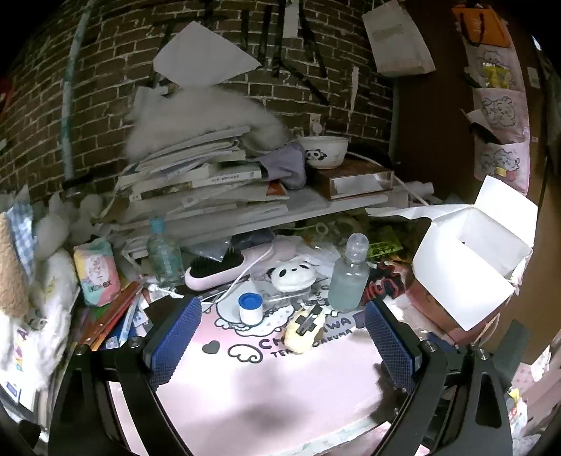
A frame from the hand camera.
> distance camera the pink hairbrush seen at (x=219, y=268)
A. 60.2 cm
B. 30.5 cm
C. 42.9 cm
B.
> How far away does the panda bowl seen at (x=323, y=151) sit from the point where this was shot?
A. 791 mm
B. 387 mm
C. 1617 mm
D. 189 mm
B.
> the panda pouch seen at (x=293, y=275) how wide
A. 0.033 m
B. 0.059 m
B.
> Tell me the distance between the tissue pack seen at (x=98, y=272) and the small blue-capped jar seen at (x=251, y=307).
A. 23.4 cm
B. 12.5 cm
A.
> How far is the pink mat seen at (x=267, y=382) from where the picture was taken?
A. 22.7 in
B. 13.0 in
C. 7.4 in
C.
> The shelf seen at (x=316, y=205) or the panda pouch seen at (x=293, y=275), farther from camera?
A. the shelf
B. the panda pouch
A.
